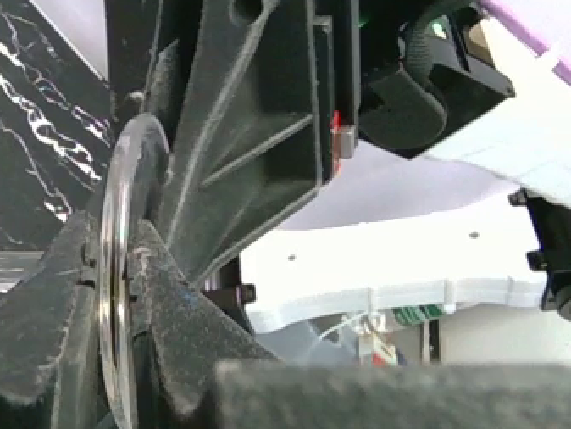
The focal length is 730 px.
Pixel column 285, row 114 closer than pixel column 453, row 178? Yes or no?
Yes.
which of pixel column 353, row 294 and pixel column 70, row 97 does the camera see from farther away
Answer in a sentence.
The farther one is pixel column 70, row 97.
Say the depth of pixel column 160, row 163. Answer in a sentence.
Its depth is about 17.5 centimeters.
